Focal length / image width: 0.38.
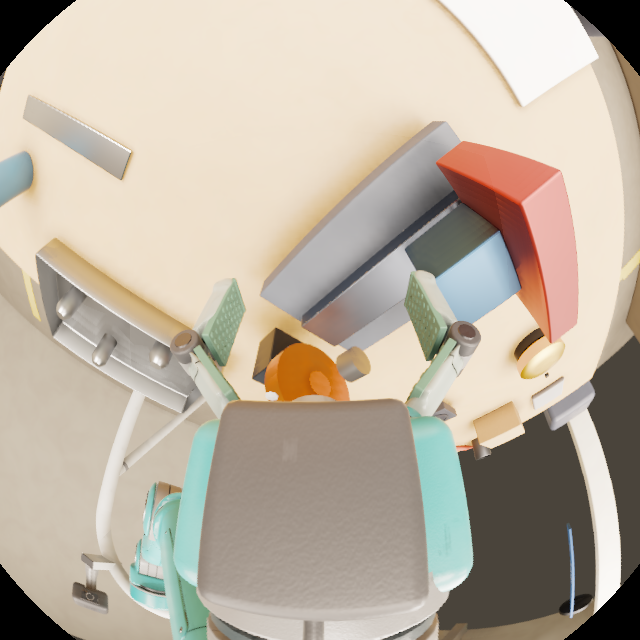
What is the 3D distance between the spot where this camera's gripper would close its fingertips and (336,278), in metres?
0.099

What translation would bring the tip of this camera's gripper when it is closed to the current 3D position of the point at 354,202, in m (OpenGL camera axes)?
(0.026, 0.078, -0.043)

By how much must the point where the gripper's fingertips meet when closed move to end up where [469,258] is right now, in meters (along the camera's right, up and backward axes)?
(0.085, 0.019, 0.016)

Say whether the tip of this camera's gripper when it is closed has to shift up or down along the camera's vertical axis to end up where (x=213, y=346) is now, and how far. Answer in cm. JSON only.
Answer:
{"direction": "down", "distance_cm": 2.9}

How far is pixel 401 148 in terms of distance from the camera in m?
0.158

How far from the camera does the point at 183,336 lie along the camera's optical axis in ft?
0.313

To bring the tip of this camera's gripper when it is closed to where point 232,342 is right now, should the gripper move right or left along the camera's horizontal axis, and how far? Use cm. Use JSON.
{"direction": "left", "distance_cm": 4.8}

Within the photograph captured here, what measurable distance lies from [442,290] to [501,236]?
0.051 meters

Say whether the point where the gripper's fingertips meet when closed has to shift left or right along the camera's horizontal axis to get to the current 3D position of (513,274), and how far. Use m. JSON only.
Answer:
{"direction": "right", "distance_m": 0.127}

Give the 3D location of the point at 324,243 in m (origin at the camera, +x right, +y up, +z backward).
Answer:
(0.004, 0.067, -0.205)

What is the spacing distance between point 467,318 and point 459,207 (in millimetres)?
80

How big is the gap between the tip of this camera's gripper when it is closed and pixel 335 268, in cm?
9.4

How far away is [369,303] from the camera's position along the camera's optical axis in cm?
22.8

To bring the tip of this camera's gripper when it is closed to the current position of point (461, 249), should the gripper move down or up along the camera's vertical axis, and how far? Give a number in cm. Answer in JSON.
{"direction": "up", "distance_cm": 2.5}

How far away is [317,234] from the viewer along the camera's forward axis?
0.655 feet

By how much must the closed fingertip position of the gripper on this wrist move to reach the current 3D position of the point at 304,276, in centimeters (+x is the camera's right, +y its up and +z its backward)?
(-1.7, 2.5, -9.4)

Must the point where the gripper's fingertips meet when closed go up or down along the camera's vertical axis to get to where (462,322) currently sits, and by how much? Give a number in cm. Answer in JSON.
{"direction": "down", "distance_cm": 1.8}

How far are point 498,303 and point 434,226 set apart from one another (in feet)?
0.239

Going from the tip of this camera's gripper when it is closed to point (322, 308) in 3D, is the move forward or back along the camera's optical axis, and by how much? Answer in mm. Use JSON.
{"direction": "forward", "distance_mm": 99}

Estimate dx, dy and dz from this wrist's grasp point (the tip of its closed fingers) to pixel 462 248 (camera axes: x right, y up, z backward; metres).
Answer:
(0.083, 0.026, 0.012)
